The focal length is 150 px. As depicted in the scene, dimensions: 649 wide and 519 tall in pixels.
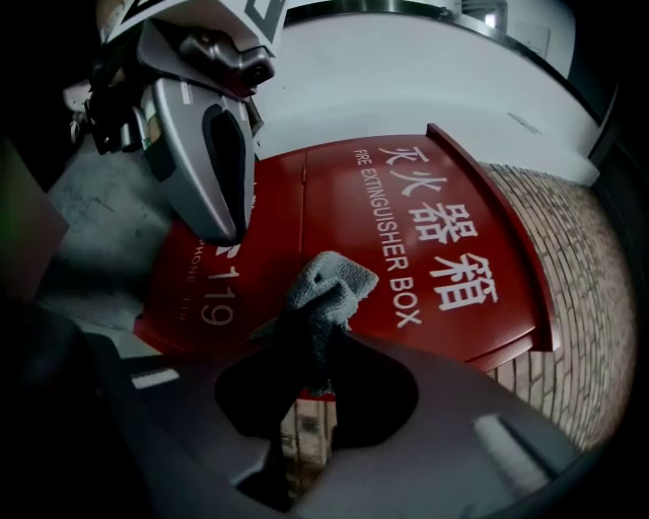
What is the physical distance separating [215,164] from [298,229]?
0.100m

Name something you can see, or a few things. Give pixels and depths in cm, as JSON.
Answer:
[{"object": "grey cloth", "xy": [322, 288], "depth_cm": 10.5}]

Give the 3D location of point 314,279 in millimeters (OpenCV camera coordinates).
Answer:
(-6, 17, 106)

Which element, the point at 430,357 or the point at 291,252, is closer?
the point at 430,357

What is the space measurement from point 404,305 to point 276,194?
0.195 meters

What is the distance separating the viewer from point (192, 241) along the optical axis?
0.651ft

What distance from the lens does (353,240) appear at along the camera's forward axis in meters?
0.139

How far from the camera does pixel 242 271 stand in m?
0.152

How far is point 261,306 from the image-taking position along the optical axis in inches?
5.14

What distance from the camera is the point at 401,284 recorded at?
0.113m

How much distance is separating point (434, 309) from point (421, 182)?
5.45 inches

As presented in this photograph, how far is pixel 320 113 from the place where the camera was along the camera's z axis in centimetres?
34.5

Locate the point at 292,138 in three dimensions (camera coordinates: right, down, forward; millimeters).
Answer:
(-93, -355, 397)

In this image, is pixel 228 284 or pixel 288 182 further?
pixel 288 182

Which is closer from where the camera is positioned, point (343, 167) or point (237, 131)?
point (237, 131)

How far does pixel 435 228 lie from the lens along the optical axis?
12.5 centimetres

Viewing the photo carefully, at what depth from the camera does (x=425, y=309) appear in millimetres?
101
